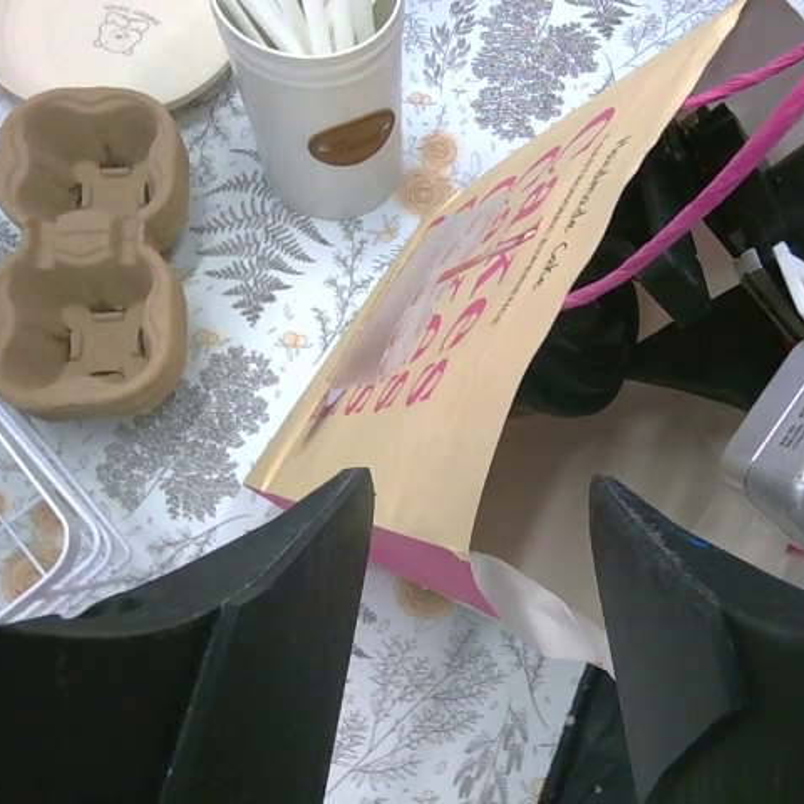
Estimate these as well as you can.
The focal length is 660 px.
[request] I'd like the distance from the camera to the takeout coffee cup. [m]
[reply] 0.381 m
[request] so is the brown moulded cup carrier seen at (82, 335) left of the tool tip or what
[reply] yes
[request] Along the approach vector, what's the offset from the TCP to the brown moulded cup carrier in m?
[reply] 0.216 m
[request] Should you shift left or right to be lined up with the takeout coffee cup?
[reply] left
